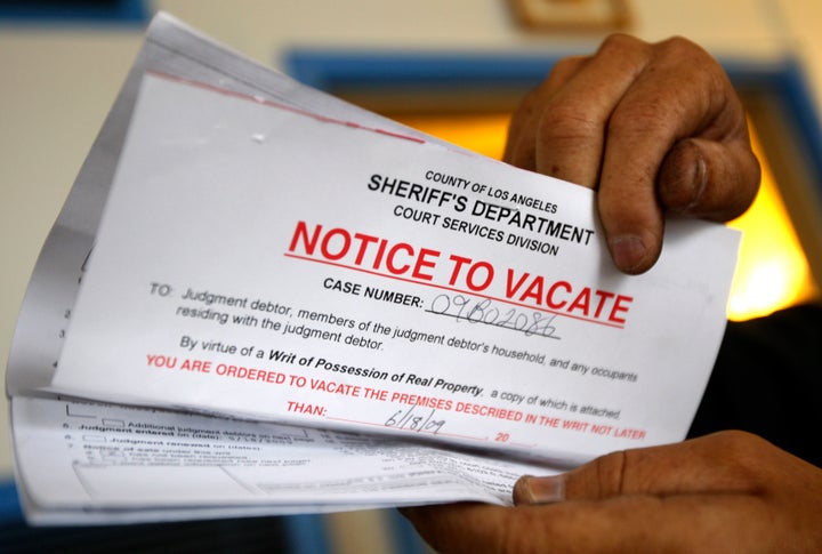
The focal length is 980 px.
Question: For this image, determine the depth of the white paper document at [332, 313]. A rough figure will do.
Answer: Approx. 13 inches.

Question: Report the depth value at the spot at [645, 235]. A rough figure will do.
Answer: Approx. 14 inches.

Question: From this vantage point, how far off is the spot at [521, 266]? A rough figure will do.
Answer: Approx. 14 inches.

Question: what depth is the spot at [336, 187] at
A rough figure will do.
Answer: Approx. 12 inches.

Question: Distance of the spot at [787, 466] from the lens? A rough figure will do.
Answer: Approx. 12 inches.

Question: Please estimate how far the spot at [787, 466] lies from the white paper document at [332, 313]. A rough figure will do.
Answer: Approx. 6 inches.

